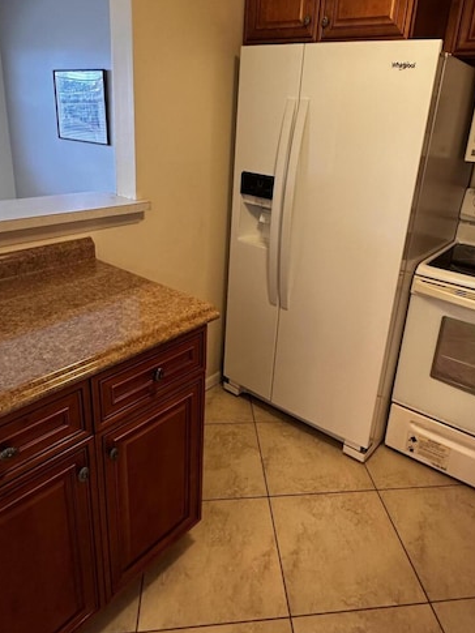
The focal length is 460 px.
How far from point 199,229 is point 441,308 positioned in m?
1.14

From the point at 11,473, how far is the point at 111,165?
3.11 metres

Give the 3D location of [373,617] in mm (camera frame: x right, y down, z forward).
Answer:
(444, 952, 1555)

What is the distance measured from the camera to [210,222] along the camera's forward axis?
7.33 feet

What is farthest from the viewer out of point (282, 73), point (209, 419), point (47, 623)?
point (209, 419)

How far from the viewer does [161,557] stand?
1724mm

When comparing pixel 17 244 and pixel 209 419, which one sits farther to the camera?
pixel 209 419

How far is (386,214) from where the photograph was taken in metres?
1.70

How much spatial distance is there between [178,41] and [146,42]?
0.53ft

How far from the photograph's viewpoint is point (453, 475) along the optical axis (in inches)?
80.9

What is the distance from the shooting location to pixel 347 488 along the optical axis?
2033 millimetres

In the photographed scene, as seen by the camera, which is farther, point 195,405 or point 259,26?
point 259,26

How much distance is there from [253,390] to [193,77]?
154 cm

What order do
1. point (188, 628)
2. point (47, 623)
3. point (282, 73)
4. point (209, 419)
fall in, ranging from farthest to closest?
point (209, 419), point (282, 73), point (188, 628), point (47, 623)

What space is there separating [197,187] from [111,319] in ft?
3.33

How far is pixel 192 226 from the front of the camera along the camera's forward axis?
7.05 feet

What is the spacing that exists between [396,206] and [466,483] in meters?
1.26

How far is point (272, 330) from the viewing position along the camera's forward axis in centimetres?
224

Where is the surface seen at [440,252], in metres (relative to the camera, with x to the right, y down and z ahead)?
(0.93, -0.30, 2.02)

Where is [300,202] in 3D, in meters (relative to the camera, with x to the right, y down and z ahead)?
(0.28, -0.50, 1.91)

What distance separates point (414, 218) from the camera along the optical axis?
1.70 m

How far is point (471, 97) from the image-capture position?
1836 mm
